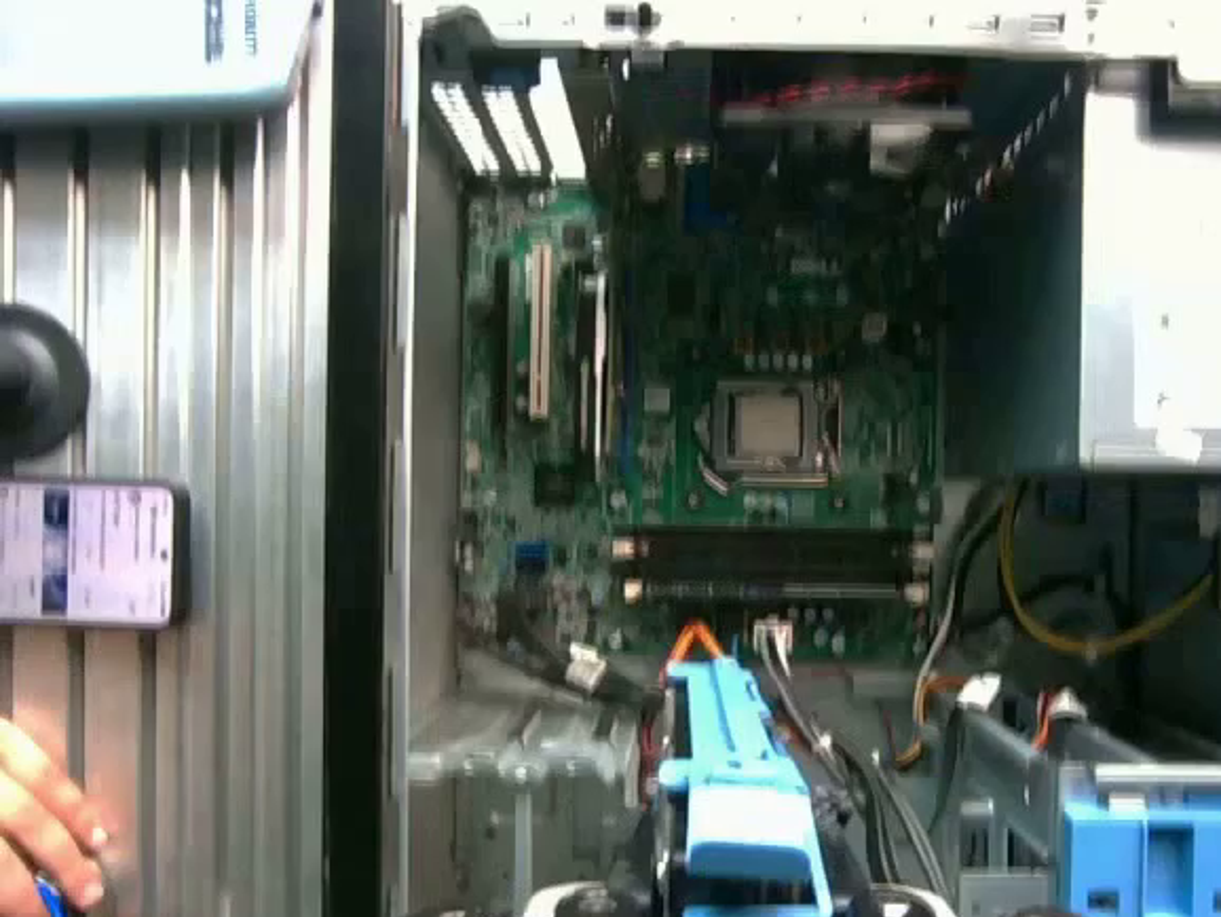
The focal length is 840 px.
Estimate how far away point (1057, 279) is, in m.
0.317
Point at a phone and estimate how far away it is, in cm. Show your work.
Location: (91, 550)
Edge pixels: (91, 627), (95, 481)
Apparent size = sqrt((95 - 91)**2 + (627 - 481)**2) = 146 px
True size ~ 8.0 cm
Depth = focal length * true size / apparent size = 840 * 8.0 / 146 = 46.0 cm
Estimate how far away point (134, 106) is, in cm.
42.9
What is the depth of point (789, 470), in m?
0.441
